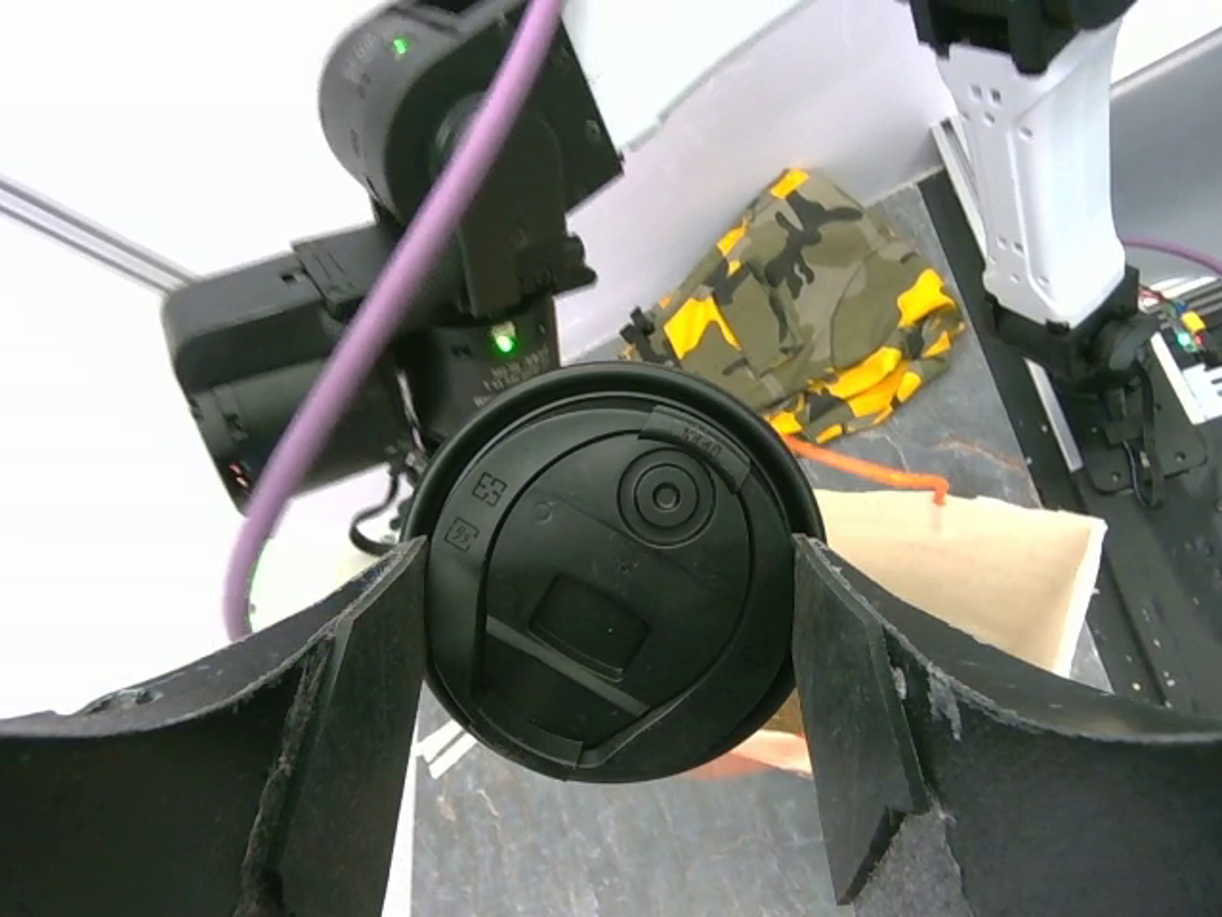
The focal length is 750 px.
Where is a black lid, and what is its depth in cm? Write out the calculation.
Location: (613, 511)
Edges: (586, 365), (654, 778)
Apparent span = sqrt((654 - 586)^2 + (778 - 365)^2) = 419 px
Real span: about 8.2 cm
Depth = focal length * real span / apparent span = 750 * 8.2 / 419 = 14.7 cm
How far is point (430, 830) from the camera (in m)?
0.816
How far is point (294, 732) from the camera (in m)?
0.084
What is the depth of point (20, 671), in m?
0.617
